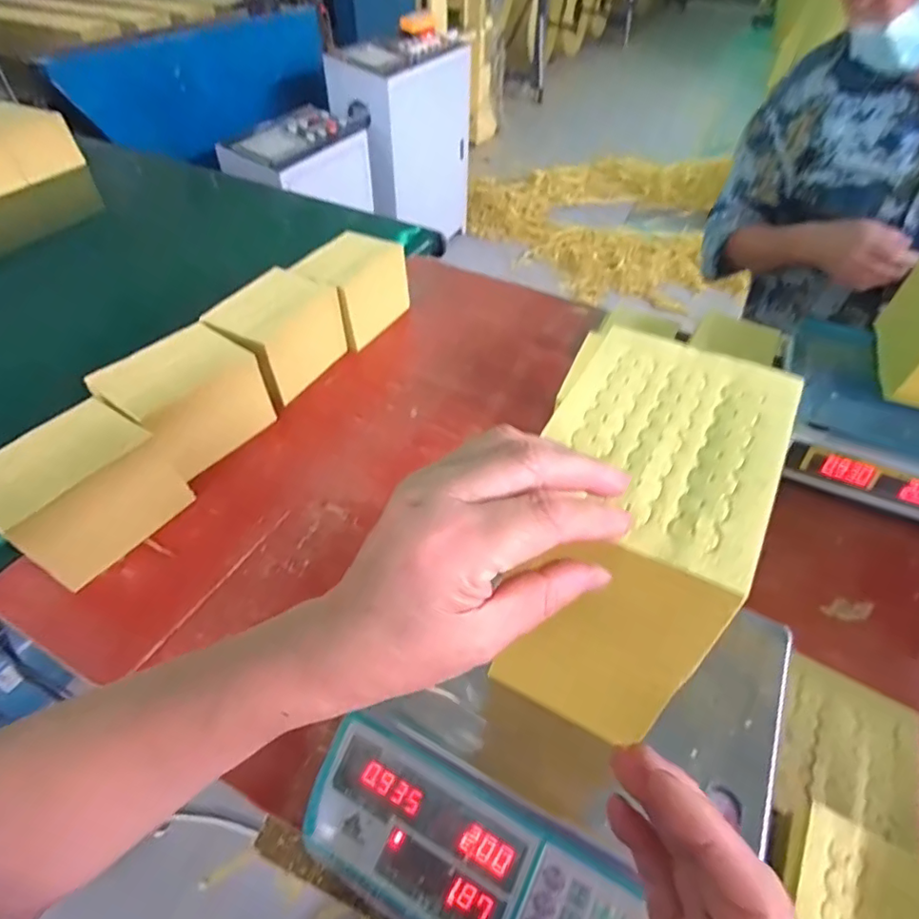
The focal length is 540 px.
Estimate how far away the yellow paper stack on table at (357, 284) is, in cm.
91.3
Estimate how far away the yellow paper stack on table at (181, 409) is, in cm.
71.1
